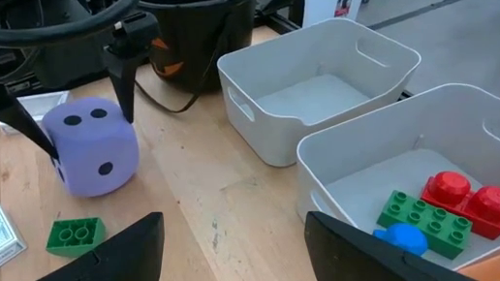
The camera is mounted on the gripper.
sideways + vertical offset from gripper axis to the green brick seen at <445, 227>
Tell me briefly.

0.196m to the right and 0.083m down in the tool frame.

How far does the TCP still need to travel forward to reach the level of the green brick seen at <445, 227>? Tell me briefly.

0.135m or so.

